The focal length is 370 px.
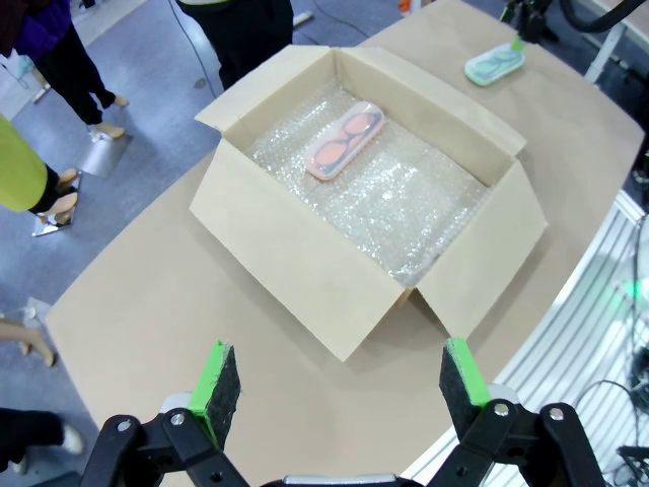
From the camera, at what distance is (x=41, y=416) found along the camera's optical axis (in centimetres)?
115.2

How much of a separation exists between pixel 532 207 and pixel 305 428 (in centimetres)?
45.2

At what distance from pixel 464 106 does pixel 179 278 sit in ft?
1.773

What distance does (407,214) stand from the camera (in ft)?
1.801

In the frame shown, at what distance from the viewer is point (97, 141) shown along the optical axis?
1.858m

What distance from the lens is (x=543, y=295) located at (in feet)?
1.623

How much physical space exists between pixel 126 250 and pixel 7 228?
2045mm

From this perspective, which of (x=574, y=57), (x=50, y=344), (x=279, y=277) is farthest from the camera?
(x=574, y=57)

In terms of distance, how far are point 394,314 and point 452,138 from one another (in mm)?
287

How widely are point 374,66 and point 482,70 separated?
0.256 metres

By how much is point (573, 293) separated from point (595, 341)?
114 mm

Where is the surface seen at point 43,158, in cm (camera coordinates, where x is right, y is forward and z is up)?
(-187.4, 188.8, 60.3)

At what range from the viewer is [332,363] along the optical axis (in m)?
0.491

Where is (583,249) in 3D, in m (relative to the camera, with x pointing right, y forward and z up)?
(0.437, 0.512, 0.000)

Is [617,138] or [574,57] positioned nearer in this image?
[617,138]

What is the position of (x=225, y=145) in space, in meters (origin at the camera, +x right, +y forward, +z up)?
(-0.146, 0.518, 0.154)

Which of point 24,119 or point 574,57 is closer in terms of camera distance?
point 574,57

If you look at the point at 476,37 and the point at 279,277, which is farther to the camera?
the point at 476,37

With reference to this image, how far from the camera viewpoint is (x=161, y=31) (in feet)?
7.211

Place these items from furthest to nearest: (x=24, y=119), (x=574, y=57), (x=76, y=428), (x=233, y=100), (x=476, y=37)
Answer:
1. (x=24, y=119)
2. (x=574, y=57)
3. (x=76, y=428)
4. (x=476, y=37)
5. (x=233, y=100)

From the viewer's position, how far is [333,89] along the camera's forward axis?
629 mm

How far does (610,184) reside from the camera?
1.790 ft

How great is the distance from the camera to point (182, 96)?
191.4 centimetres
